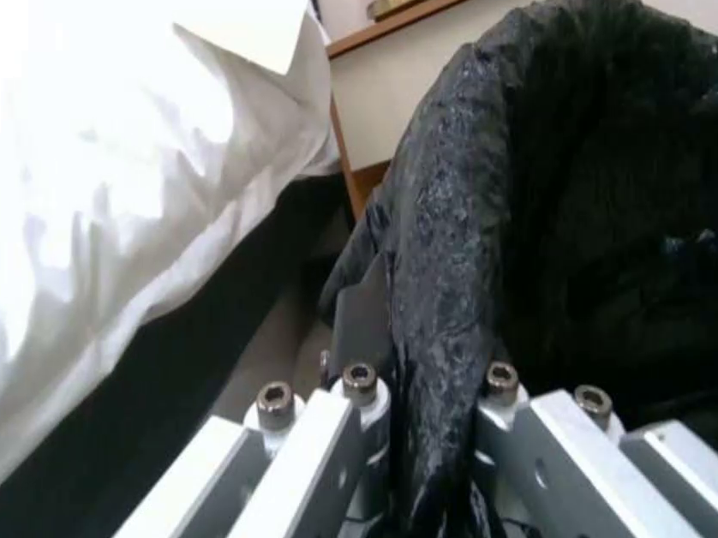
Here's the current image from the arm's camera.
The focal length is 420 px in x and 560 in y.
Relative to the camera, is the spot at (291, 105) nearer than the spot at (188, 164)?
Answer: No.
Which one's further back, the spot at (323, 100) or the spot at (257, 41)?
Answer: spot at (323, 100)
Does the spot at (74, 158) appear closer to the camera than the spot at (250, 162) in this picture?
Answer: Yes.
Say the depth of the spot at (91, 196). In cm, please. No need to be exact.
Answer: 32
